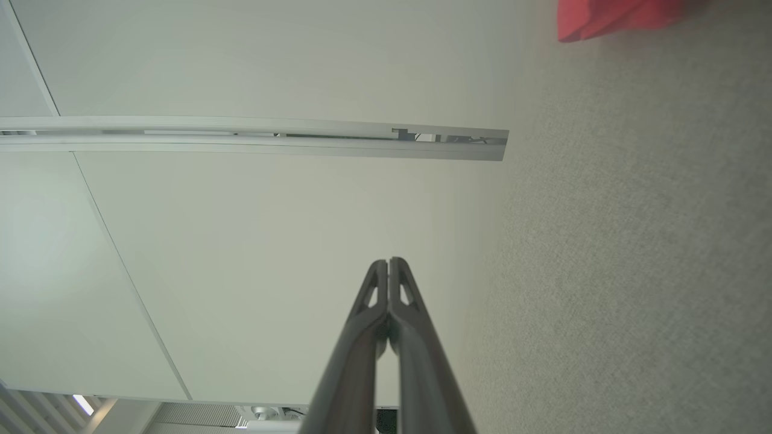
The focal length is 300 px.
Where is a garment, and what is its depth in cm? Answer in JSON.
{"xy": [610, 18], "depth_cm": 13.8}
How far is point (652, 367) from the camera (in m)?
0.145
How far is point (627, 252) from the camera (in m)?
0.164
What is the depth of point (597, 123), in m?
0.194
